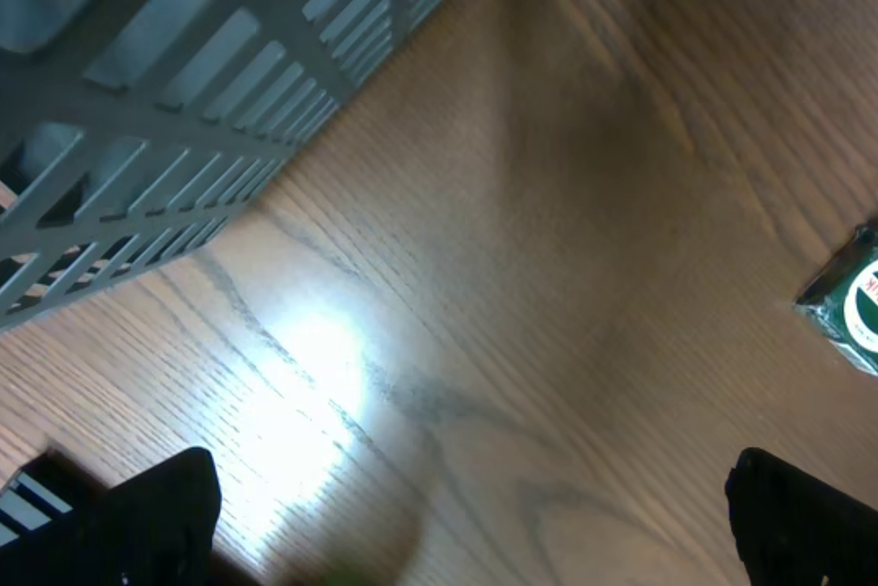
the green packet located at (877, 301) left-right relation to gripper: right
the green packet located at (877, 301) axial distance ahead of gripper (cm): 20
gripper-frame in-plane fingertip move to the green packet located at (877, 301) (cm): right by 23 / down by 6
